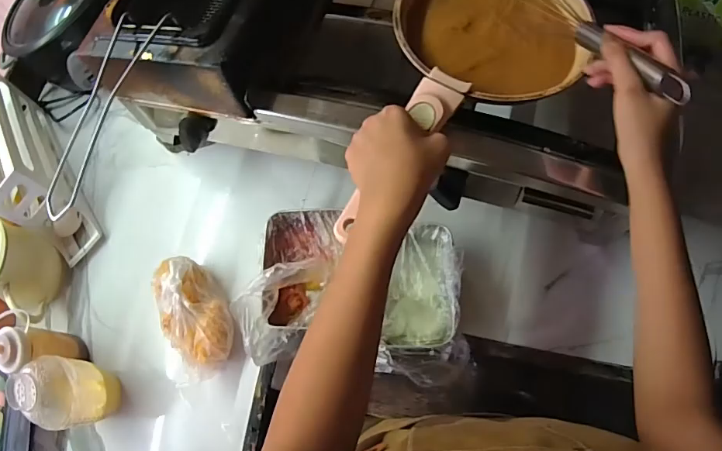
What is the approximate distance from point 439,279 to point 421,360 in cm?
9.2

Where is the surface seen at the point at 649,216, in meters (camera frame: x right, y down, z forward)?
(0.218, -0.010, 0.318)

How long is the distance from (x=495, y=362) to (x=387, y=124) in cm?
31.0

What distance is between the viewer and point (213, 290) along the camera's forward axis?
0.575 m

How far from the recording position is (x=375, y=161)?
374 millimetres

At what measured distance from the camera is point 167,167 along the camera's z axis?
0.655m

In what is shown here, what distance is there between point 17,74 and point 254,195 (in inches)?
22.15

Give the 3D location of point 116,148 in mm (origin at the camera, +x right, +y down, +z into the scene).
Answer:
(-393, -128, 691)

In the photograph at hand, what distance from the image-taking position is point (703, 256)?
520 mm

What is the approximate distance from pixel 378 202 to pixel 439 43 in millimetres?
218

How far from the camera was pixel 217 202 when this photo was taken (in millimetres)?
625

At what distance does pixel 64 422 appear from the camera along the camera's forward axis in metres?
0.434

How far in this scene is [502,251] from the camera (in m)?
0.559

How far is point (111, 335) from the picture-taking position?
1.917 feet

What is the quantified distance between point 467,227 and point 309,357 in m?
0.309

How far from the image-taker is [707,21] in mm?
491

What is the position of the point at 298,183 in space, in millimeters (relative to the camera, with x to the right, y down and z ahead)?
(-81, -54, 619)
